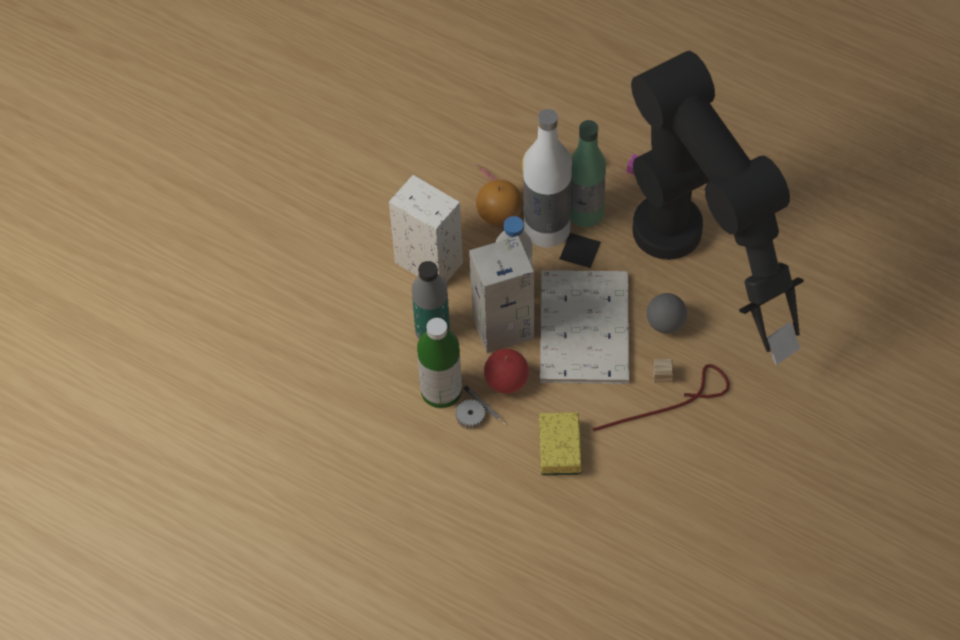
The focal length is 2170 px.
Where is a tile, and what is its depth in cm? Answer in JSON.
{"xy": [783, 343], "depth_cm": 333.0}
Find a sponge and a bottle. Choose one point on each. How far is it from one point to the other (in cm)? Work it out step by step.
Sponge: pixel (560, 443), depth ≈ 331.1 cm
Bottle: pixel (588, 178), depth ≈ 344.3 cm
Offset across the image ≈ 41.6 cm
Depth offset = 344.3 − 331.1 = 13.2 cm
Total distance = √(offset across the image² + depth offset²) = √(41.6² + 13.2²) = 43.6 cm
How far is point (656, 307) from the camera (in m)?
3.405
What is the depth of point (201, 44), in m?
3.779
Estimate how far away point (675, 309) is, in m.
3.400
